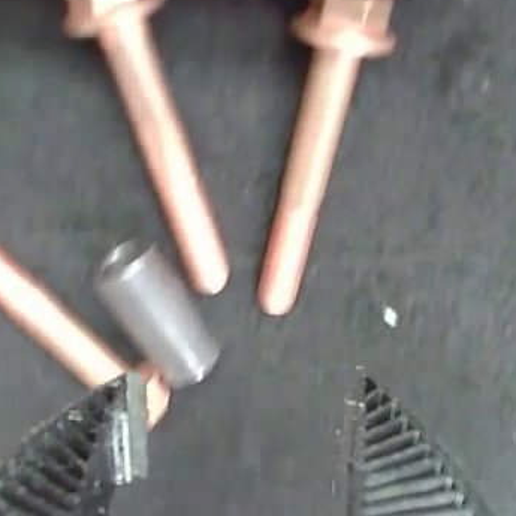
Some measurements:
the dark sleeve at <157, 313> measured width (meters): 0.017
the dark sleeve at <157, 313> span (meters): 0.038
